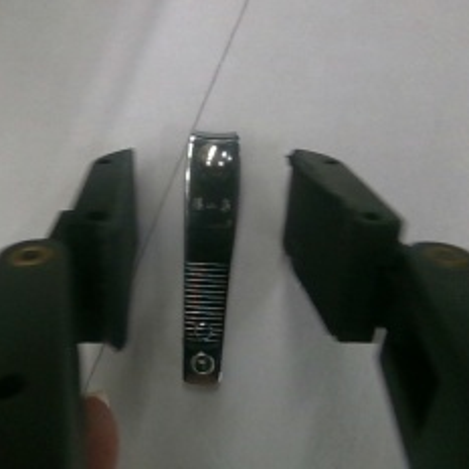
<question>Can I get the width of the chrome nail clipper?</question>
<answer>Something like 1 cm.</answer>
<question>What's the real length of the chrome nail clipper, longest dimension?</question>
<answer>6 cm end to end.</answer>
